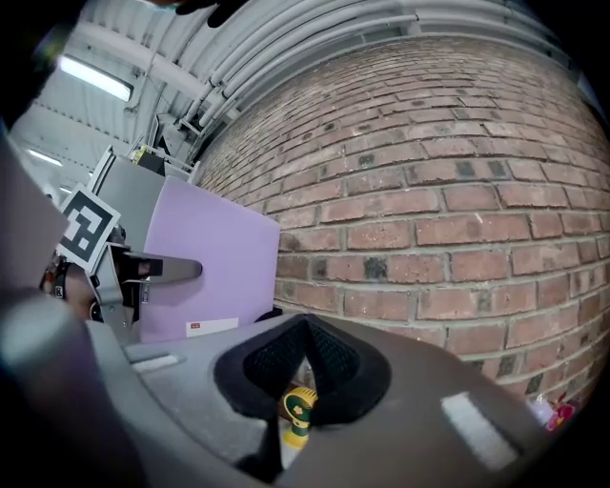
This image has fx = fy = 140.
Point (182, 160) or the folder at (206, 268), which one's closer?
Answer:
It's the folder at (206, 268).
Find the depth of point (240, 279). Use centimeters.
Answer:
It's roughly 24.5 centimeters from the lens.
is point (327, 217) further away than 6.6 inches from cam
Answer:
Yes
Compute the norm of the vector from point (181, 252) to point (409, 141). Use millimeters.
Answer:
approx 470 millimeters
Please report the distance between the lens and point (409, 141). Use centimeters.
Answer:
23.6 centimeters, roughly.
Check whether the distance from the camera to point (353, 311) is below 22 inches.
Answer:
Yes
